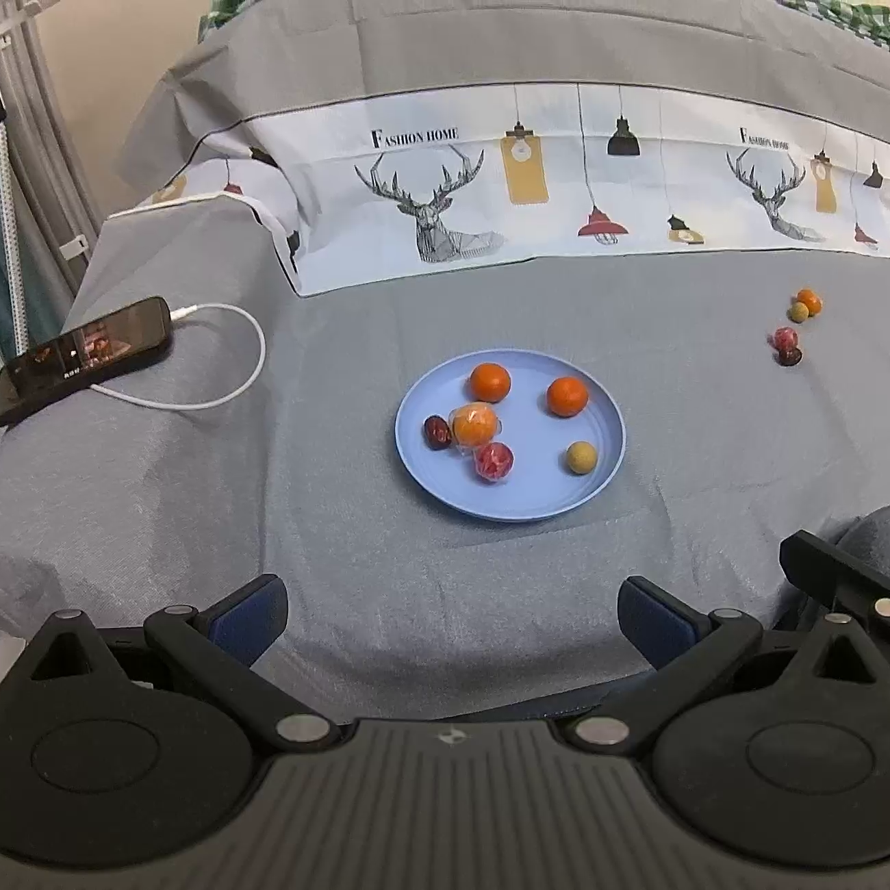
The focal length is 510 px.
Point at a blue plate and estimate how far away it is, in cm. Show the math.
Position in the image: (541, 489)
Opposite edges: (395, 435), (625, 435)
Apparent span = 625 - 395 = 230 px
Physical span ≈ 20.1 cm
Depth = focal length * physical span / apparent span = 510 * 20.1 / 230 = 44.6 cm
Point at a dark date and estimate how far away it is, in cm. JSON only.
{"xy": [438, 437], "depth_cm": 44.1}
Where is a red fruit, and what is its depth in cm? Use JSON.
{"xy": [491, 459], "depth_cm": 41.1}
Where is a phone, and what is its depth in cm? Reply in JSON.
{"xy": [130, 338], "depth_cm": 31.2}
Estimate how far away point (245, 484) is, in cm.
37.1
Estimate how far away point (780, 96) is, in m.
0.597
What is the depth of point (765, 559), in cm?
36.1
